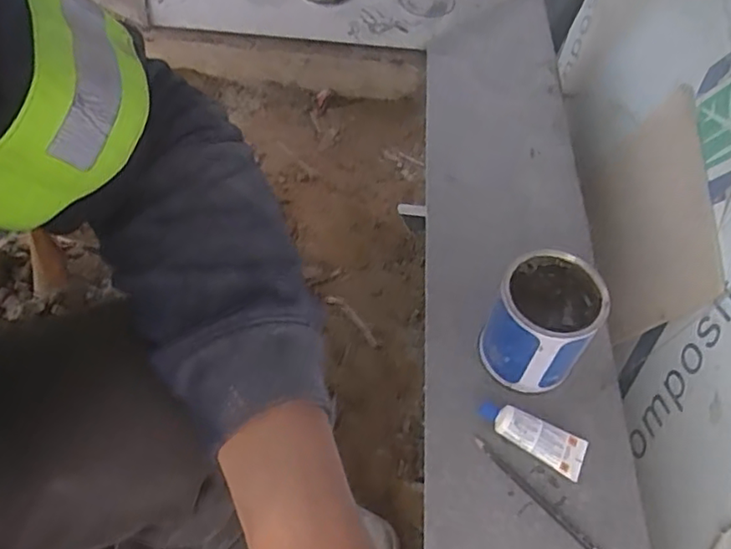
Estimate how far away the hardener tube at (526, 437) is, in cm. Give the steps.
Edge pixels: (481, 405), (581, 468)
Real size ≈ 11.9 cm
Size in pixels = √((581 − 481)² + (468 − 405)²) = 118 px
Focal length ≈ 610 px
Distance from the camera = focal length × real size ÷ size in pixels = 610 × 11.9 ÷ 118 = 61.5 cm
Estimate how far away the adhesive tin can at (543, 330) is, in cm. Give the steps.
Edge pixels: (575, 256), (510, 388)
Real size ≈ 15.2 cm
Size in pixels = √((575 − 510)² + (388 − 256)²) = 147 px
Distance from the camera = focal length × real size ÷ size in pixels = 610 × 15.2 ÷ 147 = 63.1 cm
